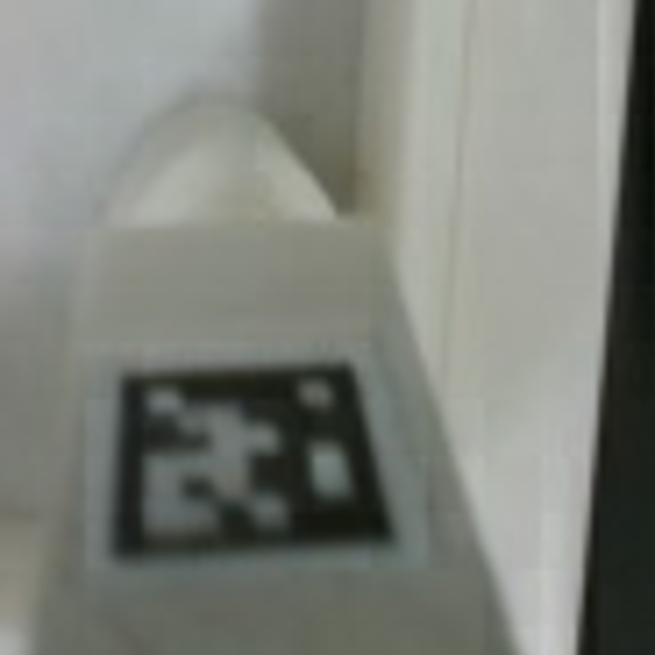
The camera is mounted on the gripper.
Input: Any idea how far the spot at [259, 644] is from the spot at [210, 202]? Measure in inches.
Output: 2.2 in
Input: Depth reading at the spot at [259, 644]? Measure in inches.
Output: 3.1 in
Input: what depth is the spot at [231, 167] at
Measure in inches.
Output: 5.3 in
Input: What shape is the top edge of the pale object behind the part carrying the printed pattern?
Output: Its top edge is a rounded arch.
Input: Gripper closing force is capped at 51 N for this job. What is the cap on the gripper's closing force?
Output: 51 N
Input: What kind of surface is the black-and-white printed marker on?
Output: It is on a plain, light grey surface.
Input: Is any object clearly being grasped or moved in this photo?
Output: No, the photo doesn't clearly show anything being grasped or moved.
